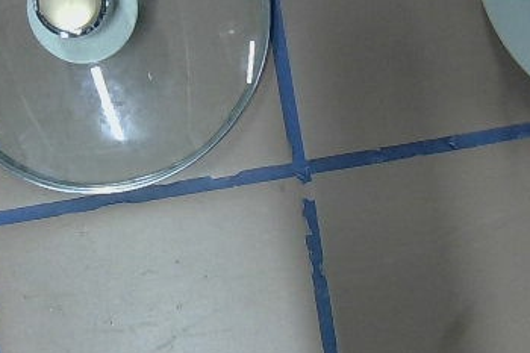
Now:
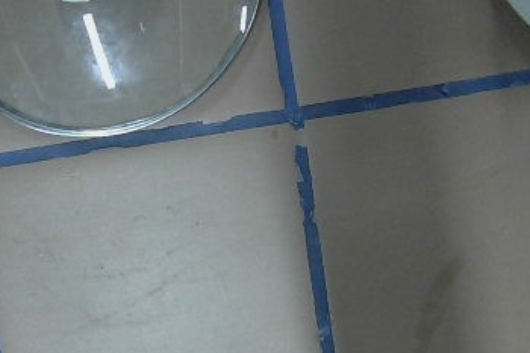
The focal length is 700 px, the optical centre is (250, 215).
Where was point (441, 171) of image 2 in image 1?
[449, 223]
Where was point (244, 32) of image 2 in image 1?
[251, 89]
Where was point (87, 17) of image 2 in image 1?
[96, 77]
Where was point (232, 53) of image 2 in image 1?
[239, 109]
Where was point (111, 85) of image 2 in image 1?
[120, 143]
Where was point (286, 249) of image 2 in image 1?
[296, 302]
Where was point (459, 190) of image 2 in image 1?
[468, 241]
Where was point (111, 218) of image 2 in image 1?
[120, 273]
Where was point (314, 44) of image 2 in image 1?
[320, 99]
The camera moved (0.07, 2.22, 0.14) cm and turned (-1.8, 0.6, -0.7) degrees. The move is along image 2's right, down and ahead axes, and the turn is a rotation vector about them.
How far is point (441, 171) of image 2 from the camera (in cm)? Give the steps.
In image 1: (449, 223)
Lens distortion: small
Without the rotation = (449, 223) rotated by (1.8, -0.6, 0.7) degrees = (441, 203)
Disparity in y = 203 - 171 = 32 px
Pixels from centre = 203 - 215 = -12 px
Depth = (focal length * move down - pixels from centre * move ahead) / disparity = (700 * 2.22 - (-12) * 0.14) / 32 = (1554 - (-1.68)) / 32 = 1555.68 / 32 = 48.6 cm
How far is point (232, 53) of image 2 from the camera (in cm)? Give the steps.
In image 1: (239, 109)
Lens distortion: small
Without the rotation = (239, 109) rotated by (1.8, -0.6, 0.7) degrees = (233, 86)
Disparity in y = 86 - 53 = 33 px
Pixels from centre = 86 - 215 = -129 px
Depth = (focal length * move down - pixels from centre * move ahead) / disparity = (700 * 2.22 - (-129) * 0.14) / 33 = (1554 - (-18.06)) / 33 = 1572.06 / 33 = 47.6 cm
